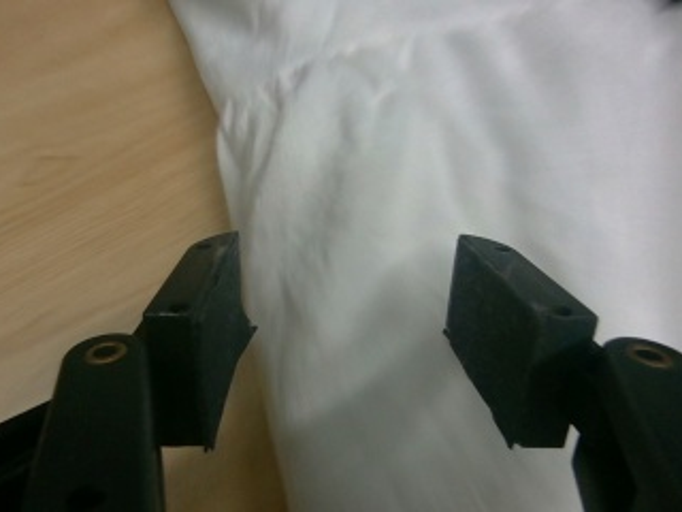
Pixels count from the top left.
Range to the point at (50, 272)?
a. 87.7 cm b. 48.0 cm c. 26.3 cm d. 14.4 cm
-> d
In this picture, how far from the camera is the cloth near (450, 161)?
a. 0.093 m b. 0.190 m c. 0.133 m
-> b
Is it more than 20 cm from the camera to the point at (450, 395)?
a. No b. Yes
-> a
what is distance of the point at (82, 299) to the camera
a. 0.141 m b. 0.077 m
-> a
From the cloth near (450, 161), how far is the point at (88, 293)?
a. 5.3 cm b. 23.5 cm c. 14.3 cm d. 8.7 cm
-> c
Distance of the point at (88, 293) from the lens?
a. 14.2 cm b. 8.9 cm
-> a
